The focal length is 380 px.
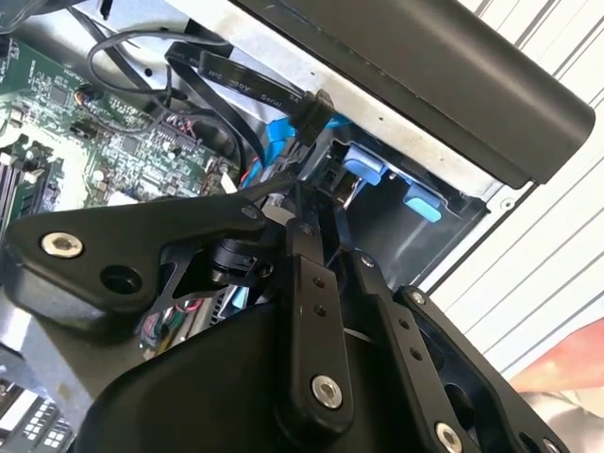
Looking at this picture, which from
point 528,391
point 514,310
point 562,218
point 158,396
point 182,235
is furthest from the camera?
point 528,391

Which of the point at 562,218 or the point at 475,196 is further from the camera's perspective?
the point at 562,218

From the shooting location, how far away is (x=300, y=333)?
0.076m

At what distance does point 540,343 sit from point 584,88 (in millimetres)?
269

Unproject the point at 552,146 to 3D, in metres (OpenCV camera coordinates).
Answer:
(0.091, -0.028, 0.133)

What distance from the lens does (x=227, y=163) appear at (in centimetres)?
29.8

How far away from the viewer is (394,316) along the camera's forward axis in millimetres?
97

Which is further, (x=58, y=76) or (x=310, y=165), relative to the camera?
(x=58, y=76)

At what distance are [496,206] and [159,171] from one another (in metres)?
0.249

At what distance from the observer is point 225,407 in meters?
0.064

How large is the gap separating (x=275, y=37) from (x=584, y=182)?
1.015ft

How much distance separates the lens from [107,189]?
1.020ft

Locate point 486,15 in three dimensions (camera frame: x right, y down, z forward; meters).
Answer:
(0.126, -0.143, 0.252)

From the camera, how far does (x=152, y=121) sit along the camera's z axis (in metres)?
0.283

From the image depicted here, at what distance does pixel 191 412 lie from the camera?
0.060m

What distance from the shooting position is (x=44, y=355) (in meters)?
0.066

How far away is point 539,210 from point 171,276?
1.094ft

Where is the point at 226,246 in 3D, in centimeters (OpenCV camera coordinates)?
(-2.1, 0.6, 10.6)

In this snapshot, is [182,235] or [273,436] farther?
[182,235]

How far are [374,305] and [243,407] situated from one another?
4.7cm

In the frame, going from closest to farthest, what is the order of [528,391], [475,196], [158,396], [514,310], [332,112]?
[158,396] → [332,112] → [475,196] → [514,310] → [528,391]

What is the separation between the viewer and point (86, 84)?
0.271m

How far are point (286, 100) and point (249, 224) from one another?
39 millimetres
